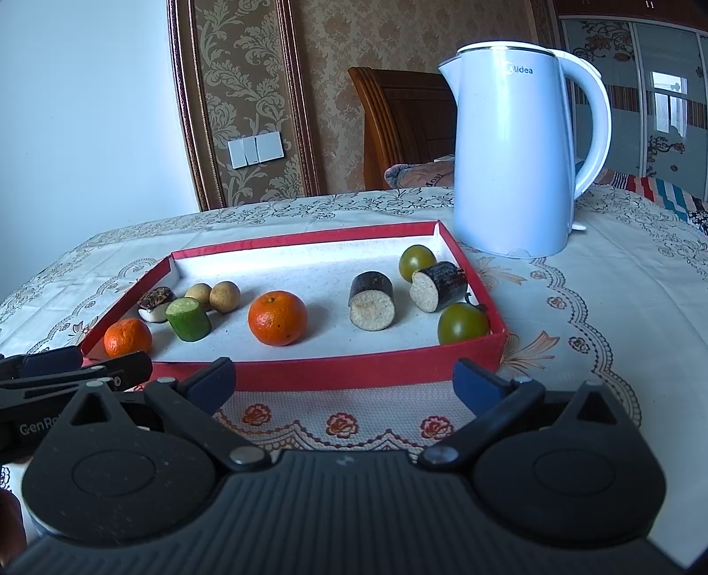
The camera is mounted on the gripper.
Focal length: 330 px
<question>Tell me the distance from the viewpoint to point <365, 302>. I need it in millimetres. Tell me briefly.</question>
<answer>Point <365, 302> lies at roughly 233 millimetres from the camera.</answer>
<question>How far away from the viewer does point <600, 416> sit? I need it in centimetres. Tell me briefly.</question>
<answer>Along the camera's viewing axis, point <600, 416> is 6 centimetres out.</answer>
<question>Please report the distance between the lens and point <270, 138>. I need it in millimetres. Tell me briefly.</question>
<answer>The estimated depth of point <270, 138> from the camera is 982 millimetres.</answer>
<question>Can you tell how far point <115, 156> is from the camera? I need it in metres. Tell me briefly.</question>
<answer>Point <115, 156> is at a depth of 0.79 metres.</answer>
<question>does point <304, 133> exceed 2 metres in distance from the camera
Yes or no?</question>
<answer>No</answer>
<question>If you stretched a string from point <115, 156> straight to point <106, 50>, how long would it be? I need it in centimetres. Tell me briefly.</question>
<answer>The 3D distance between point <115, 156> and point <106, 50> comes to 37 centimetres.</answer>
